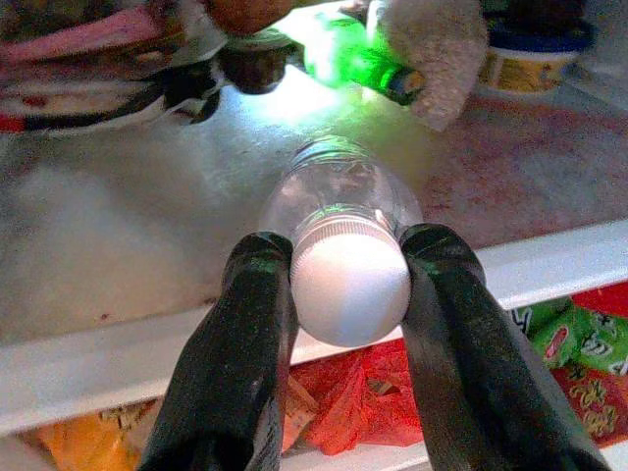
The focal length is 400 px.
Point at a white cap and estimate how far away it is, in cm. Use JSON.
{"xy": [349, 277], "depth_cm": 8.5}
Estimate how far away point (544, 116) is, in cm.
35.3
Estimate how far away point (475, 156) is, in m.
0.299
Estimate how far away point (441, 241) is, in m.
0.090
